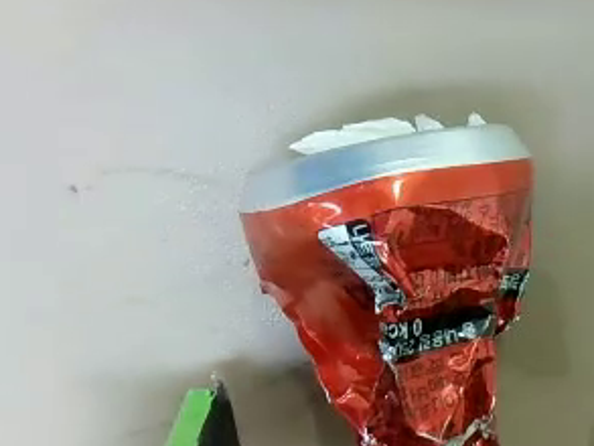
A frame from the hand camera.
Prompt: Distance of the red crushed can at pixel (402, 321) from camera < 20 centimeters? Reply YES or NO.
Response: YES

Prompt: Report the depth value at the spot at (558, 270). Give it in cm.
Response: It's 15.3 centimeters away.

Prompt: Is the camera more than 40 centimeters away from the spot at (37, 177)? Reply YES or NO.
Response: NO

